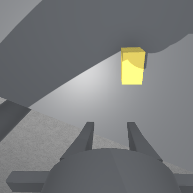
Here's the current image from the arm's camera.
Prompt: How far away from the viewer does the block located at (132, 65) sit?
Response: 18.4 cm.

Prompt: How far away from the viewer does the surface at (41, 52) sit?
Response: 23.9 cm.

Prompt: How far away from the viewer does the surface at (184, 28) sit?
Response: 18.7 cm.

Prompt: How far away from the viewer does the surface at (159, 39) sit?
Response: 20.0 cm.

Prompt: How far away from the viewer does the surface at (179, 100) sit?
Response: 25.2 cm.

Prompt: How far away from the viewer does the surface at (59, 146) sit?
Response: 173.0 cm.

